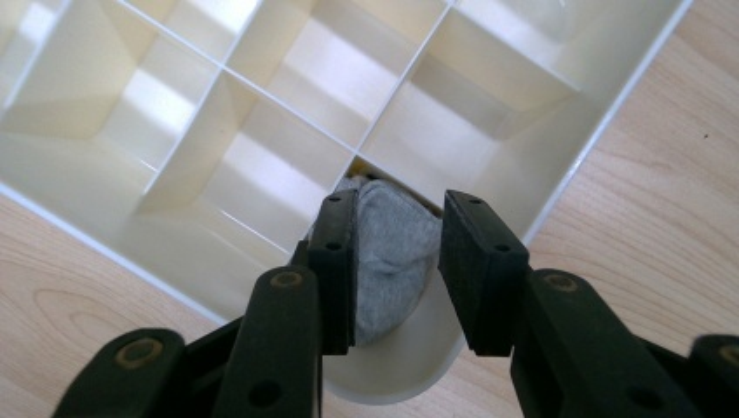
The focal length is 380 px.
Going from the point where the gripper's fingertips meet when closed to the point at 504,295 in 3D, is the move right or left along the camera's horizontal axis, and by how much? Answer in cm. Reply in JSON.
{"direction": "right", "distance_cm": 1.8}

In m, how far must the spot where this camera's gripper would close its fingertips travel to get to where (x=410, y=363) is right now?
0.050

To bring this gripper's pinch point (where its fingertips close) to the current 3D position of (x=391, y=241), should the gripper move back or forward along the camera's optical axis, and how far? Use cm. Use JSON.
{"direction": "forward", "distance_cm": 3.9}

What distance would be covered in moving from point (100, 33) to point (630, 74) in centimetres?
19.4

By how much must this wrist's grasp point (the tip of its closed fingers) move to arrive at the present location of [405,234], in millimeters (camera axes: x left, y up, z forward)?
(-6, -4, 39)

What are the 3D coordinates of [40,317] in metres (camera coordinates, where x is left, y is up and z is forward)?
(0.167, -0.056, 0.191)

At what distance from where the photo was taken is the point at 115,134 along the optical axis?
0.183m

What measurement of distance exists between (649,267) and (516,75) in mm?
127

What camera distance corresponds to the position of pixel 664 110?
0.190 m

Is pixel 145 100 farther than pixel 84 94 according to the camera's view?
Yes

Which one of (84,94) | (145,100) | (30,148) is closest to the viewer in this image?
(30,148)

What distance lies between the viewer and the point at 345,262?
0.075 meters

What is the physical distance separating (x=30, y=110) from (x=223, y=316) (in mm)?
116

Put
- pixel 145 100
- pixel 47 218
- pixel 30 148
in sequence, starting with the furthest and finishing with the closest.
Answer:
1. pixel 145 100
2. pixel 30 148
3. pixel 47 218

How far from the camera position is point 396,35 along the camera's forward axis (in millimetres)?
183

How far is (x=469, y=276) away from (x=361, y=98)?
0.414 ft

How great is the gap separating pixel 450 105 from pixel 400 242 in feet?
0.255

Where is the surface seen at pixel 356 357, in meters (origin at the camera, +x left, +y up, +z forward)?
(0.005, -0.055, 0.139)

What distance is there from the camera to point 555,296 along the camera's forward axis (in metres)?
0.065

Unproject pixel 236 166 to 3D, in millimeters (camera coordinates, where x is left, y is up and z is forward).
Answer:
(65, 21, 185)

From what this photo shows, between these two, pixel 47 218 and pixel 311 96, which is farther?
pixel 311 96

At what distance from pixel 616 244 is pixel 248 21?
20.0 centimetres

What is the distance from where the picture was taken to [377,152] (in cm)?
18.6

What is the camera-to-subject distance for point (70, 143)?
16.6cm

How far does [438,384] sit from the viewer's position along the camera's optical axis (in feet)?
0.643

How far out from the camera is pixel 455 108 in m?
0.186

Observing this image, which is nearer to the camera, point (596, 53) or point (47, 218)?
point (47, 218)
